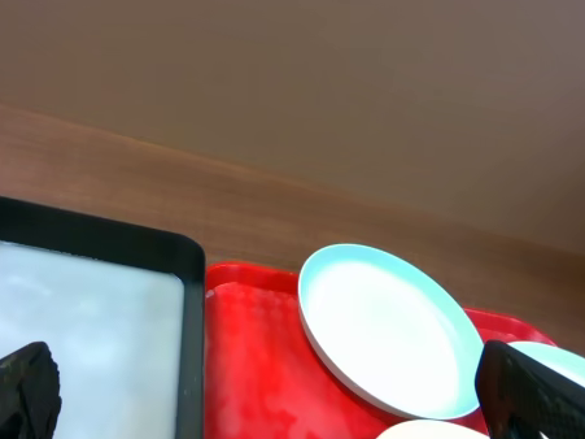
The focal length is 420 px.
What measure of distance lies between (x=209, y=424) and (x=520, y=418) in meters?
0.224

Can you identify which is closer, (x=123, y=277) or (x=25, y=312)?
(x=25, y=312)

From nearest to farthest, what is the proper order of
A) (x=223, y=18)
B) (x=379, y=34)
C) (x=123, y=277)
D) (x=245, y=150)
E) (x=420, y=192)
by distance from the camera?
(x=123, y=277), (x=223, y=18), (x=379, y=34), (x=245, y=150), (x=420, y=192)

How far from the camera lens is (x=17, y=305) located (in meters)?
0.280

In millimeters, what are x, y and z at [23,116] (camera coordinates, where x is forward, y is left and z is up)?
(513, 343, 132)

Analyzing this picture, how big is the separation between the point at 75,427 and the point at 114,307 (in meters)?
0.096

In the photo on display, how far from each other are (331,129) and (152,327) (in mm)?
402

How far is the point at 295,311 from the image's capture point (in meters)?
0.386

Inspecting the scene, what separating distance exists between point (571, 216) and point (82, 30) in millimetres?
828

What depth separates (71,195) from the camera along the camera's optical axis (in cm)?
41.4

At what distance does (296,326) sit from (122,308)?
145 mm

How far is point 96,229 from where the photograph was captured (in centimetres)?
33.4

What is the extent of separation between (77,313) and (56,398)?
0.223 m

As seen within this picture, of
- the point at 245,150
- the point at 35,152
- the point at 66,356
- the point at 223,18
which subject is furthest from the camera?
the point at 245,150

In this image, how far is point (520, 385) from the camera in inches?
3.25

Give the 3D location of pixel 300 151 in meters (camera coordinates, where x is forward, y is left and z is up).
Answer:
(0.623, -0.011, 0.101)

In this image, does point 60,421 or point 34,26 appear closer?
point 60,421

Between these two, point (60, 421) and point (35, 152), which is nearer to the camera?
point (60, 421)

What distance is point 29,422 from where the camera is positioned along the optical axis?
3.26 inches

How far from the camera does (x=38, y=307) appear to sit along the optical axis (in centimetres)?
28.5

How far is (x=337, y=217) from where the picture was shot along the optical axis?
591 millimetres

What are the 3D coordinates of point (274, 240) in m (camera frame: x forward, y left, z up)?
(0.479, 0.021, -0.024)

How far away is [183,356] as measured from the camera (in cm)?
28.9
